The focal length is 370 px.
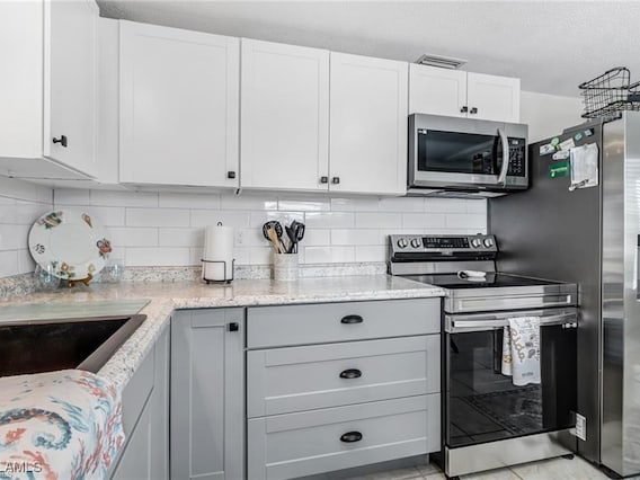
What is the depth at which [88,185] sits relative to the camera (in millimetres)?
1757

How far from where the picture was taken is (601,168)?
1.81m

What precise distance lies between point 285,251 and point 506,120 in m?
1.56

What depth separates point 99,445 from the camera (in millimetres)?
594

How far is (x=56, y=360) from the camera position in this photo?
3.76ft

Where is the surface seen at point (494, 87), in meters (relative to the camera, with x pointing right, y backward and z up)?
(1.05, -2.23, 0.92)

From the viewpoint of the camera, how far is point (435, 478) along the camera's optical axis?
5.94ft

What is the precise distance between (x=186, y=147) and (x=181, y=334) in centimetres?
88

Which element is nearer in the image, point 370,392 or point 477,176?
point 370,392

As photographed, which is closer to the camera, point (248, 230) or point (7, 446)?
point (7, 446)

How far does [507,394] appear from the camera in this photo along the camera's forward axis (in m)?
1.87

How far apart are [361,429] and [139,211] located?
1627 millimetres

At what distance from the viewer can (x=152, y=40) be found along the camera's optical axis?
175cm

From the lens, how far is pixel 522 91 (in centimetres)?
277

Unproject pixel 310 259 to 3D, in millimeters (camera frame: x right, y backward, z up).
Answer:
(-59, -2311, -124)

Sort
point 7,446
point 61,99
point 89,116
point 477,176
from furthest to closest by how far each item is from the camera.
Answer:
point 477,176
point 89,116
point 61,99
point 7,446

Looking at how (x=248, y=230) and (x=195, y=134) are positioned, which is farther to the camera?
(x=248, y=230)

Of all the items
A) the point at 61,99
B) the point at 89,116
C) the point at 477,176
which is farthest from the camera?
the point at 477,176

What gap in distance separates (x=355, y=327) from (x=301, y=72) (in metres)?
1.32

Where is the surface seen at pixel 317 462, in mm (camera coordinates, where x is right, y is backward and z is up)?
(-12, -1694, -1016)

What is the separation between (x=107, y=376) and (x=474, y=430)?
5.75 feet

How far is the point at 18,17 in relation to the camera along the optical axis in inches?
43.9

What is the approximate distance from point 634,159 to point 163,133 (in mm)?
2227
